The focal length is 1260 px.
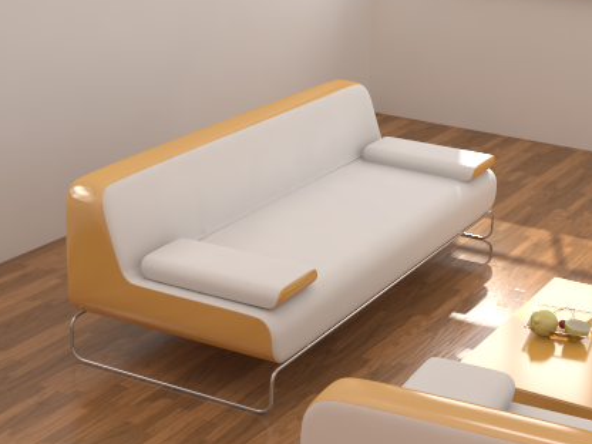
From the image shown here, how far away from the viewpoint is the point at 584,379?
406 centimetres

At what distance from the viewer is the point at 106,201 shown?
4199 mm

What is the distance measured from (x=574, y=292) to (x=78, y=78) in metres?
2.30

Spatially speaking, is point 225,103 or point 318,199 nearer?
point 318,199

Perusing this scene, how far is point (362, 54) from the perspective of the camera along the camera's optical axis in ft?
25.4

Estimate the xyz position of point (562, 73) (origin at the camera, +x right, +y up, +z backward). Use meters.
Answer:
(1.54, 0.86, -7.20)

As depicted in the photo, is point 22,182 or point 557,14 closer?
point 22,182

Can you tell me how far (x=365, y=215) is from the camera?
193 inches

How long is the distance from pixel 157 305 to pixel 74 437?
1.70 ft

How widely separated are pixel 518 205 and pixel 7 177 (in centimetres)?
250

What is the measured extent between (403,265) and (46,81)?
1705 millimetres

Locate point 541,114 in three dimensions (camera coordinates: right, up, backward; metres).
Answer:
(1.44, 0.63, -7.34)

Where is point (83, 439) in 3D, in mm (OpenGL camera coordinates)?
(-655, -670, -3925)

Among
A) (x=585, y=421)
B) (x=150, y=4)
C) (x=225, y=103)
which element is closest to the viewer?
(x=585, y=421)

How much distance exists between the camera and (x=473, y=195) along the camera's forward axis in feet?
17.7

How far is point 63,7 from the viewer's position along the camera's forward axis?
532cm

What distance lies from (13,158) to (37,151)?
0.14 meters

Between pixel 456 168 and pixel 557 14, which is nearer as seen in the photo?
pixel 456 168

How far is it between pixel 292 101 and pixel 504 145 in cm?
229

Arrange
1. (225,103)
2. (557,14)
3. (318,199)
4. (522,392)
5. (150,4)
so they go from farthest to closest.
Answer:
(557,14) → (225,103) → (150,4) → (318,199) → (522,392)

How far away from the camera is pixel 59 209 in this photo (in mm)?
5550

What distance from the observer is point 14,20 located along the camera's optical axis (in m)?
5.09

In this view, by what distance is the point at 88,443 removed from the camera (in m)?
3.90
